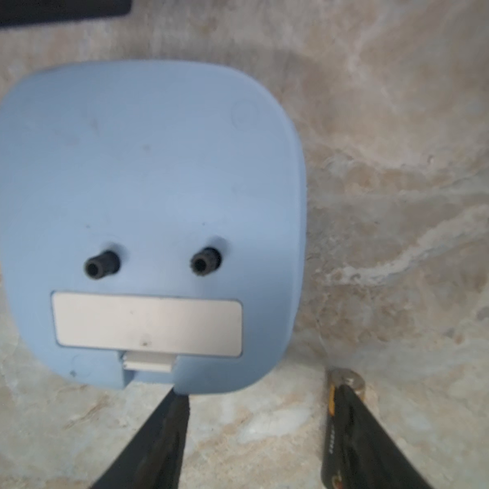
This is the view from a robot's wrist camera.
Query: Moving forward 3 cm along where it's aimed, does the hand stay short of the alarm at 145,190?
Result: no
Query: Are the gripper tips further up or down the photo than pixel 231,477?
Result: In the photo, the gripper tips appear further up.
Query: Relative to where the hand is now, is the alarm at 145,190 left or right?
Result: Left, no doubt.
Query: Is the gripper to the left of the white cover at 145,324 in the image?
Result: no
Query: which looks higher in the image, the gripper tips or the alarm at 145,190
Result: In the image, the alarm at 145,190 appears higher than the gripper tips.
